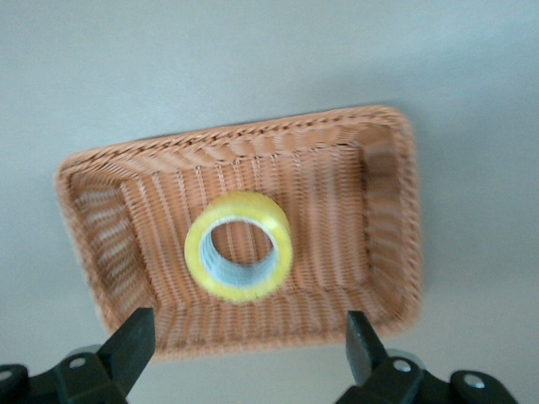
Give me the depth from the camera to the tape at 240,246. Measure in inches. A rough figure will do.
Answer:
15
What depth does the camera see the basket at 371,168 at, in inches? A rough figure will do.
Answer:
14
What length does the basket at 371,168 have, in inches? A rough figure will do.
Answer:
14
